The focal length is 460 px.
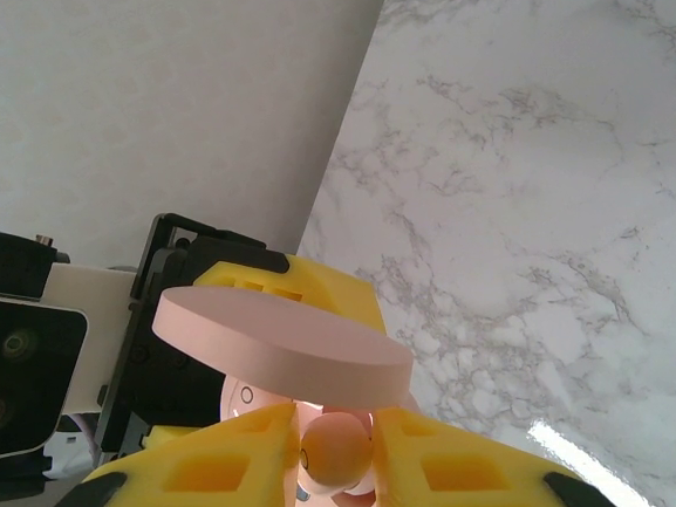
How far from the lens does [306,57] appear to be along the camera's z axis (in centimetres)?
71.9

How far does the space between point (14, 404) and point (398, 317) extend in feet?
1.51

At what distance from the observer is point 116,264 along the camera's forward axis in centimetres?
68.0

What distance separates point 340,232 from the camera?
677 millimetres

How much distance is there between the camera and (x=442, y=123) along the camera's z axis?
54.5 centimetres

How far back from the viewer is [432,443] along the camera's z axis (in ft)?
0.24

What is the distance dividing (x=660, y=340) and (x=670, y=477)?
92mm

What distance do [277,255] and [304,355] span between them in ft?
0.20

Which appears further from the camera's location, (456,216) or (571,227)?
(456,216)

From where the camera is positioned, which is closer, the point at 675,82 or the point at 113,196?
the point at 675,82

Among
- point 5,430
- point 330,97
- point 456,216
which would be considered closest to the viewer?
point 5,430

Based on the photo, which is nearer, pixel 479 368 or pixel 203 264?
pixel 203 264

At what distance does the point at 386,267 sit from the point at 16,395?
0.48 metres

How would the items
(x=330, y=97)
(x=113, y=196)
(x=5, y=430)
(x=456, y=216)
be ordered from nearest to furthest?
1. (x=5, y=430)
2. (x=456, y=216)
3. (x=113, y=196)
4. (x=330, y=97)

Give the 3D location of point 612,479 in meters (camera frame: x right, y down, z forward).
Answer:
(0.204, 0.168, 0.344)

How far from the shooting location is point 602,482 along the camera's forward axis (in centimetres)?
34.9

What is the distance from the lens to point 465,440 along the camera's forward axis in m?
0.07

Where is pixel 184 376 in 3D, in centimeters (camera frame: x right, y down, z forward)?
(-5.5, 4.4, 16.4)

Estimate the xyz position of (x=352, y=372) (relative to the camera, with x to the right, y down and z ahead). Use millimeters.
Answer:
(2, 20, 77)

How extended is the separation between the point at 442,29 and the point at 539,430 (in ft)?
1.53

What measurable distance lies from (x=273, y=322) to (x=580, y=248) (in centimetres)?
37.0

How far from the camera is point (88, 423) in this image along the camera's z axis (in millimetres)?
181

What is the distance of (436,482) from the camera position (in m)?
0.07
